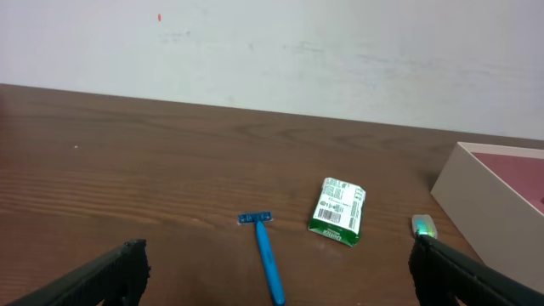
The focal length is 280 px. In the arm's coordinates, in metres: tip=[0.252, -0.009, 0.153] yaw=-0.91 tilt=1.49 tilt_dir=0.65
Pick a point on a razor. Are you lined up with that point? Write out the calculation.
Razor: pixel (267, 255)
Where the gripper would land if lowered vertically: below the image
Offset right in the image ~ 0.016 m
Offset up in the image ~ 0.120 m
Image right, in the arm's axes = (cos(yaw), sin(yaw)) = (cos(-0.91), sin(-0.91)) = (0.614, -0.790)
Image up, in the arm's axes = (-sin(yaw), cos(yaw)) = (0.790, 0.614)
Move = offset right * image right + offset up * image up = 0.016 * (0.614, -0.790) + 0.120 * (0.790, 0.614) = (0.105, 0.061) m
Target = tip + move = (0.252, -0.009) + (0.105, 0.061) = (0.357, 0.052) m
Length of the move = sqrt(0.105**2 + 0.061**2) = 0.121 m
Lined up (within 0.02 m)? 0.121 >= 0.02, so no
